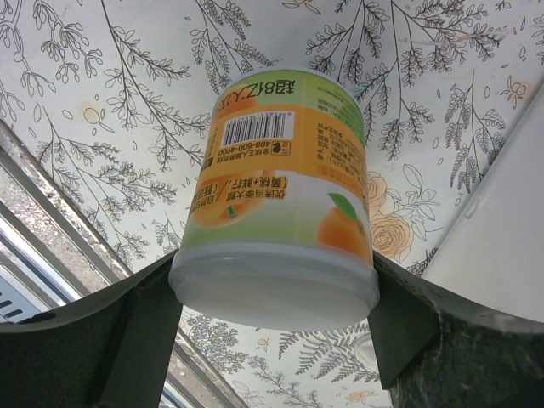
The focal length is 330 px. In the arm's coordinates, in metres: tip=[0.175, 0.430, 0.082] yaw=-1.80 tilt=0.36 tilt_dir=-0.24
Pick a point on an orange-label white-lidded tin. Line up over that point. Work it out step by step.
Orange-label white-lidded tin: pixel (280, 195)
Spot straight below the gripper: (273, 249)
Offset right in the picture ≈ 0.003 m
Offset up in the picture ≈ 0.042 m
Picture right, in the arm's axes = (cos(yaw), sin(yaw)) = (cos(-1.80), sin(-1.80)) = (-0.227, -0.974)
Picture up, in the arm's axes = (-sin(yaw), cos(yaw)) = (0.974, -0.227)
Move = offset right × picture right + offset up × picture up = 0.003 × (-0.227, -0.974) + 0.042 × (0.974, -0.227) = (0.040, -0.012) m
Goal = tip + move = (0.175, 0.430) + (0.040, -0.012) = (0.215, 0.418) m
Length of the move = √(0.040² + (-0.012)²) = 0.042 m
Lined up to begin with (within 0.02 m)? 0.042 ≥ 0.02, so no
